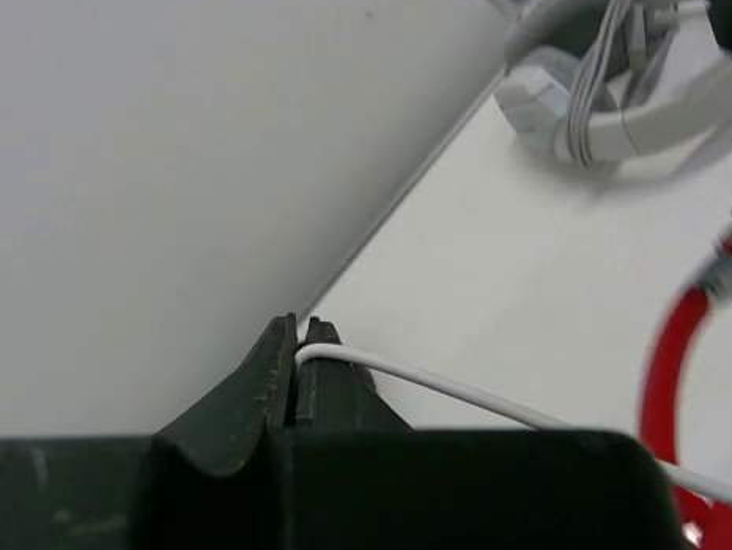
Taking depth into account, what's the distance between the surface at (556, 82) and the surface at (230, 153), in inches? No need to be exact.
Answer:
13 in.
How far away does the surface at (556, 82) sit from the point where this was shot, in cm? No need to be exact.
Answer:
46 cm.
